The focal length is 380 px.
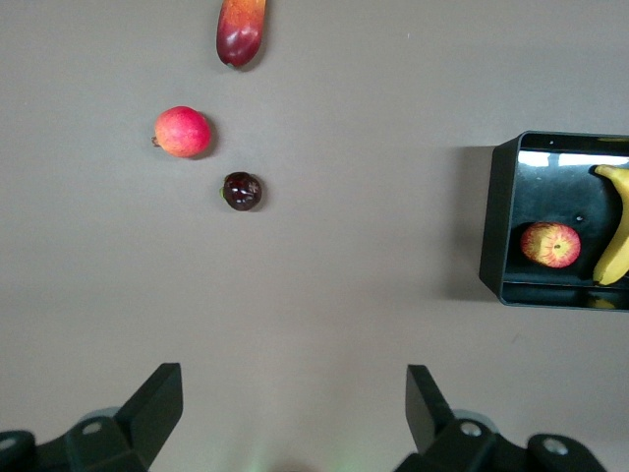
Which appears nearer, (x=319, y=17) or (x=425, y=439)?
(x=425, y=439)

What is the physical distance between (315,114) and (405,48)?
0.171m

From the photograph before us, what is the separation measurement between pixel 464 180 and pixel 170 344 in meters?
0.575

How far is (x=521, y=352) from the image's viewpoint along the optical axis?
0.654 metres

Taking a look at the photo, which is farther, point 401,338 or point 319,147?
point 401,338

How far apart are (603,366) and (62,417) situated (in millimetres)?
974

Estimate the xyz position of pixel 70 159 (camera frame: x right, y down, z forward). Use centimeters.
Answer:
(-41.2, -13.4, 62.9)

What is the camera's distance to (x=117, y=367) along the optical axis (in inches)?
26.81

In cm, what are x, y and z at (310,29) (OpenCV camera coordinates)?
(-1.2, -32.8, 58.9)

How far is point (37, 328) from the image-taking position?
0.675 meters

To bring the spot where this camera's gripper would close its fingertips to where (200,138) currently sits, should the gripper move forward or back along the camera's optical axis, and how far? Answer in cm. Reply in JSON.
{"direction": "forward", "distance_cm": 40.7}

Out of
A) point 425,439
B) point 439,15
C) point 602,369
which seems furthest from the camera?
point 602,369

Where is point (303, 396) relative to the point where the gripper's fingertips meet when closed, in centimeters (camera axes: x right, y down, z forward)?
(-1.5, 21.7, 51.3)

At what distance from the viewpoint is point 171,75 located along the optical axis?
60.5 centimetres

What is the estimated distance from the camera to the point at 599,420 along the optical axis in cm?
66.6

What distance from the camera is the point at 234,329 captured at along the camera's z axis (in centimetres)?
66.4

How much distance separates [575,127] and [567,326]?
0.331m

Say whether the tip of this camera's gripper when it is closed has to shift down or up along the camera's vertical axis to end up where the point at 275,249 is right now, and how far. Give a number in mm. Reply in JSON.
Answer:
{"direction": "up", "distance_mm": 47}

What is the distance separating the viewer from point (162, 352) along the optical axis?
67.4cm

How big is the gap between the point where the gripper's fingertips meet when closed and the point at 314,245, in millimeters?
476

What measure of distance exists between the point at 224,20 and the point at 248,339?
505mm

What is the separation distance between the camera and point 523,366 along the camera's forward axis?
657 millimetres

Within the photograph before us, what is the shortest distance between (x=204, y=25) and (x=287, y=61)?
0.141 metres

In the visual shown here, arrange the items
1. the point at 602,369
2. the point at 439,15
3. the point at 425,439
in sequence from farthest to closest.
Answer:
the point at 602,369 > the point at 439,15 > the point at 425,439

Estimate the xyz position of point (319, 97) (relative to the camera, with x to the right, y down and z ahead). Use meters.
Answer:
(0.004, -0.226, 0.603)

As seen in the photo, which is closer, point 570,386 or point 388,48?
point 388,48

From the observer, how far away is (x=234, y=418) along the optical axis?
688 millimetres
